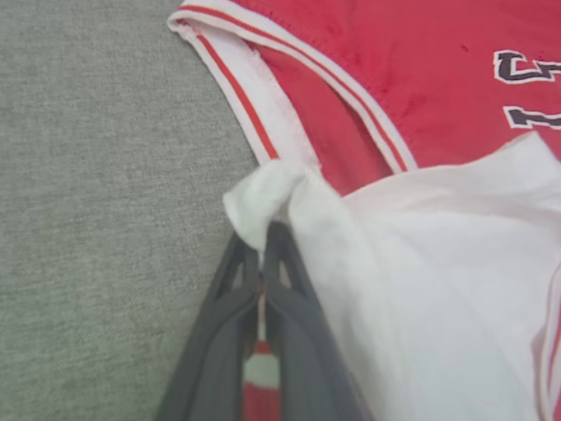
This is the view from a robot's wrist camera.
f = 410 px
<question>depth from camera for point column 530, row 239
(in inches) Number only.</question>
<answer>5.5</answer>
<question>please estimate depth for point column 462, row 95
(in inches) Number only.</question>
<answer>7.5</answer>
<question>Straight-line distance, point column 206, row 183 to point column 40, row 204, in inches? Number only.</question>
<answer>2.0</answer>
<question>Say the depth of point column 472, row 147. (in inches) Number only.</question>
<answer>6.8</answer>
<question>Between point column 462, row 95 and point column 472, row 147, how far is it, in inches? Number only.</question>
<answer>1.3</answer>
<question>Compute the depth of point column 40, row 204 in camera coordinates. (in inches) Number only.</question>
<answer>4.9</answer>
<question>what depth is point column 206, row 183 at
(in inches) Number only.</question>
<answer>5.5</answer>
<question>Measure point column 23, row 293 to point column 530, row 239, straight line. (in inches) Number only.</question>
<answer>6.3</answer>
